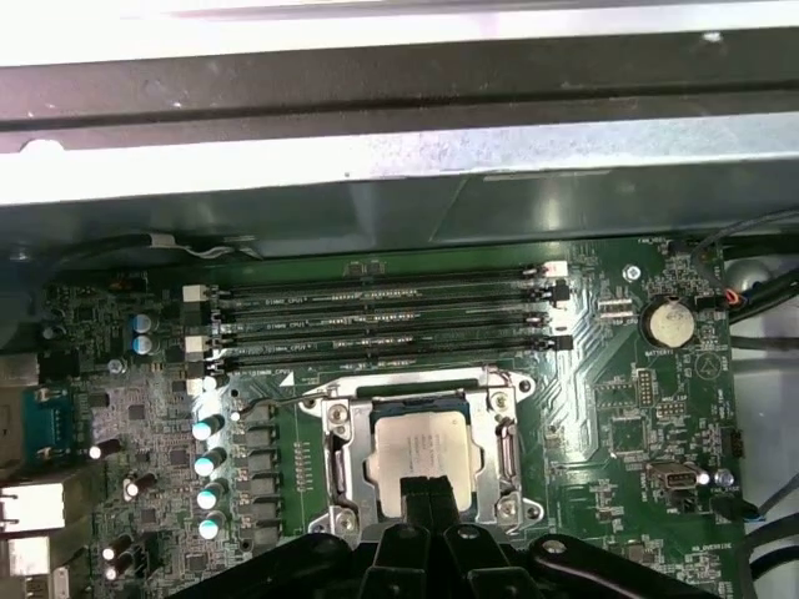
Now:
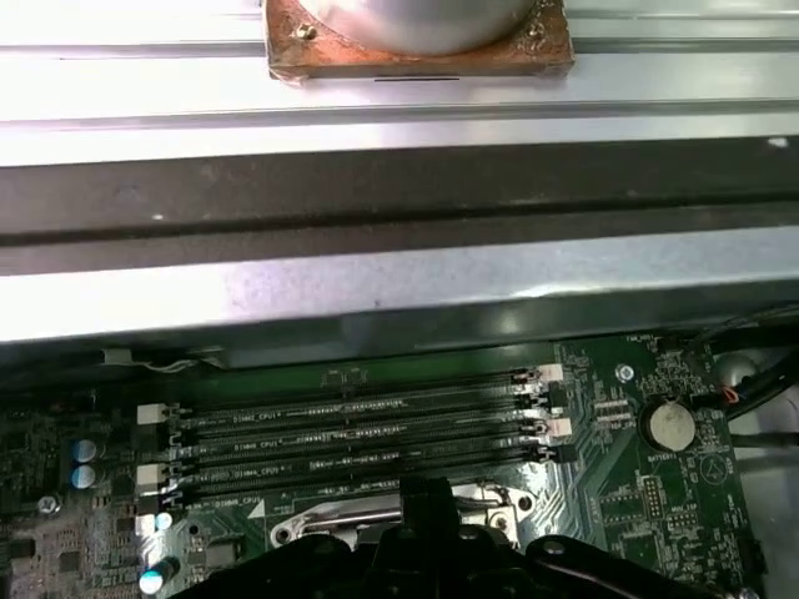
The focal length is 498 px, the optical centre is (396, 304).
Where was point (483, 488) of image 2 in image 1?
[487, 371]
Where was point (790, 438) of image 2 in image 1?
[792, 342]
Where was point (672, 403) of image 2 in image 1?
[674, 303]
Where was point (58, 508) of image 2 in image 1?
[124, 370]
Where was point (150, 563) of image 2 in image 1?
[200, 417]
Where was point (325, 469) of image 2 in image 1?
[346, 348]
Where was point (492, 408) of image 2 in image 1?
[499, 300]
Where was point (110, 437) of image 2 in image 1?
[162, 313]
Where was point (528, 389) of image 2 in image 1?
[534, 284]
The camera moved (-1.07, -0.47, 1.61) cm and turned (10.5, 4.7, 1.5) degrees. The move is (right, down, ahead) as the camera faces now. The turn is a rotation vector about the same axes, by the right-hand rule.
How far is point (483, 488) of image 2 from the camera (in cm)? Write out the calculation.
In image 1: (487, 371)
Lens distortion: small
With the camera's turn undone = (487, 371) rotated by (-10.5, -4.7, -1.5) degrees = (451, 464)
Parallax in x = 451 − 483 = -32 px
Pixels from centre = 451 − 396 = 55 px
Depth = (focal length × move right − pixels from centre × move ahead) ÷ parallax = (498 × (-1.07) − 55 × 1.61) ÷ (-32) = (-532.86 − 88.55) ÷ (-32) = -621.41 ÷ (-32) = 19.4 cm
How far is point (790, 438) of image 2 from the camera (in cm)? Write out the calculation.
In image 1: (792, 342)
Lens distortion: small
With the camera's turn undone = (792, 342) rotated by (-10.5, -4.7, -1.5) degrees = (741, 421)
Parallax in x = 741 − 790 = -49 px
Pixels from centre = 741 − 396 = 345 px
Depth = (focal length × move right − pixels from centre × move ahead) ÷ parallax = (498 × (-1.07) − 345 × 1.61) ÷ (-49) = (-532.86 − 555.45) ÷ (-49) = -1088.31 ÷ (-49) = 22.2 cm
